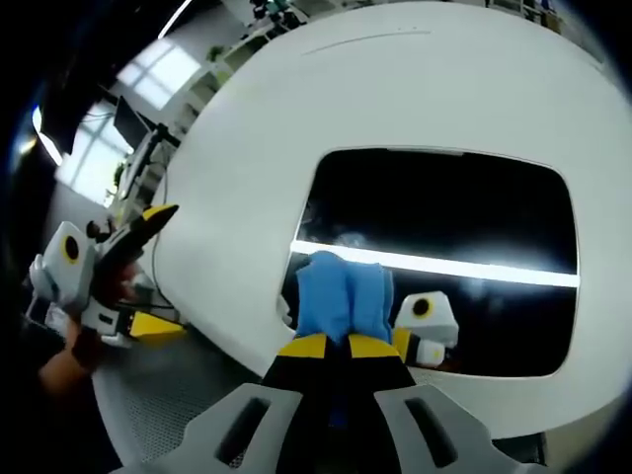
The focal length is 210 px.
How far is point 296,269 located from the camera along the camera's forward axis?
0.536 ft

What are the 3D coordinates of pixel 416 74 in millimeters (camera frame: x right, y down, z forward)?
(115, -215, 186)

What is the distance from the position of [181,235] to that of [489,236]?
39.9cm

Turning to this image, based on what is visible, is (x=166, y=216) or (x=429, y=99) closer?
(x=429, y=99)

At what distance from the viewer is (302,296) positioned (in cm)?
11.9

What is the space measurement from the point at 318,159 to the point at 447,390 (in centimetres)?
22.8

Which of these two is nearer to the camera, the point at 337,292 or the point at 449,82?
the point at 337,292

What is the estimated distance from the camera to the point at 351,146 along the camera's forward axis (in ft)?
0.599

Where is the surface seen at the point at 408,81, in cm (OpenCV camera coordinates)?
(10.0, -19.8, 18.7)

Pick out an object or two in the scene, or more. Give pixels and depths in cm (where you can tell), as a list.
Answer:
- grey floor [168,394]
- dark rectangular mirror [465,217]
- blue cleaning cloth [342,296]: 11.2 cm
- bright ceiling light strip [465,267]: 11.0 cm

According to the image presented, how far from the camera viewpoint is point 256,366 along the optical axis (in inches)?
6.22

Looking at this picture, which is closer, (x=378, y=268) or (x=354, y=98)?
(x=378, y=268)

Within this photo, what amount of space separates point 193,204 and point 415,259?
1.129ft

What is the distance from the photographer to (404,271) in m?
0.127

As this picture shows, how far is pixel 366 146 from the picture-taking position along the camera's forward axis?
6.77 inches

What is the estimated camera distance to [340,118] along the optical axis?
8.23 inches

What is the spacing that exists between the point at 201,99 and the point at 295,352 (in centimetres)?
545.9

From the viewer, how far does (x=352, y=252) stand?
0.483ft
